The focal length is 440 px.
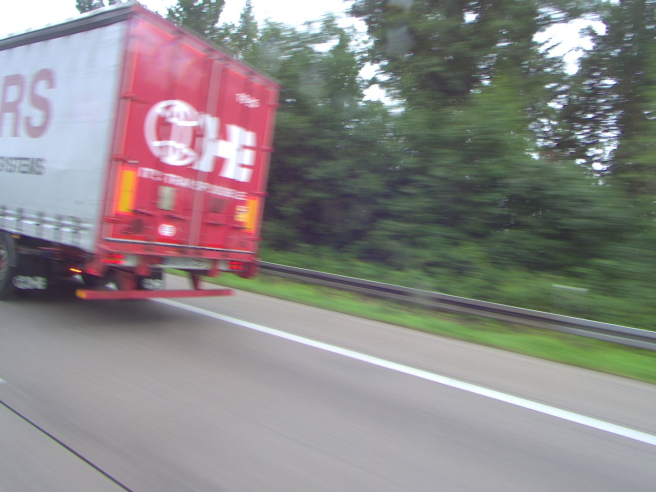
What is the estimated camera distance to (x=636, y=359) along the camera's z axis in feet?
28.0

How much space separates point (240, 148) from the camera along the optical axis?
623 centimetres

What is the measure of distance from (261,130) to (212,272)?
2026 millimetres

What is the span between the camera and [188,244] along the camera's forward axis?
567 centimetres

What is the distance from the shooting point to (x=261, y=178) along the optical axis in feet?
21.7

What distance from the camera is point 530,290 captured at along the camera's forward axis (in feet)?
38.5

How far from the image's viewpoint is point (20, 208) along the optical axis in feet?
22.1

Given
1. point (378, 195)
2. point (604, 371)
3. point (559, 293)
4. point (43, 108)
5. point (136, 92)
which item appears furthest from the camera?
point (378, 195)

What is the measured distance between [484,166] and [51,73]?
12.0m

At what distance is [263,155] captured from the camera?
6.61 m

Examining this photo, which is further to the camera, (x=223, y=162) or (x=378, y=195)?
(x=378, y=195)

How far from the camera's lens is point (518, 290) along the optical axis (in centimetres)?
1180

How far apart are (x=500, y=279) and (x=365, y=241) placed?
540cm

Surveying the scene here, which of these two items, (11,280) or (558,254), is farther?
(558,254)

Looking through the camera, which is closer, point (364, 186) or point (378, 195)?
point (364, 186)

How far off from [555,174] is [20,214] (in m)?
13.2

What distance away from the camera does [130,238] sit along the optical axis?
5199 mm

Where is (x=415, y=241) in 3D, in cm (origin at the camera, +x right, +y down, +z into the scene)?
(314, -15, 1555)

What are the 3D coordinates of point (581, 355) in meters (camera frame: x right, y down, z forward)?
(4.46, 1.85, 7.41)

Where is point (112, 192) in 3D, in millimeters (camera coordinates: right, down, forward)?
(-2364, -570, 5149)

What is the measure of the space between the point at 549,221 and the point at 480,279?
2.95m

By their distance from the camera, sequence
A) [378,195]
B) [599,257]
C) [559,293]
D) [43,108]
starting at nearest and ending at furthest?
[43,108] < [559,293] < [599,257] < [378,195]

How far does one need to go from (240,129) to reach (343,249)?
13.8 metres
